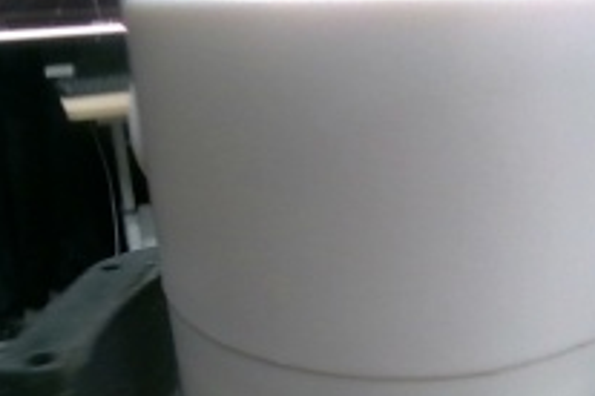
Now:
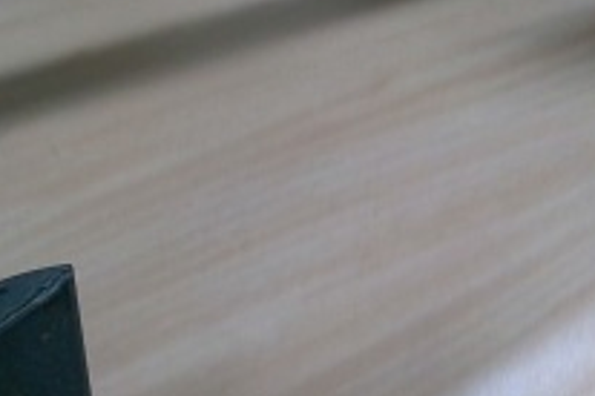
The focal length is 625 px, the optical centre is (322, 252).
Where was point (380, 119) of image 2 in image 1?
out of view
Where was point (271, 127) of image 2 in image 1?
out of view
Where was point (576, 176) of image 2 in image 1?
out of view
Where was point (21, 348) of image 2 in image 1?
on the gripper
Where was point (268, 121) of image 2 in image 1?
out of view
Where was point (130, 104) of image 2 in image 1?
out of view
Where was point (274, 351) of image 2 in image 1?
out of view
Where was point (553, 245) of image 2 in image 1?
out of view
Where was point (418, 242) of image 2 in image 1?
out of view
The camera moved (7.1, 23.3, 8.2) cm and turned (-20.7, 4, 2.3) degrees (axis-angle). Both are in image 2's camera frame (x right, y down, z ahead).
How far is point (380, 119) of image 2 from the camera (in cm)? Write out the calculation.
In image 1: out of view, so can't triangulate
Estimated depth ≈ 22.2 cm
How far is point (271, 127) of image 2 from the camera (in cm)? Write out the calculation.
In image 1: out of view, so can't triangulate
Estimated depth ≈ 21.9 cm
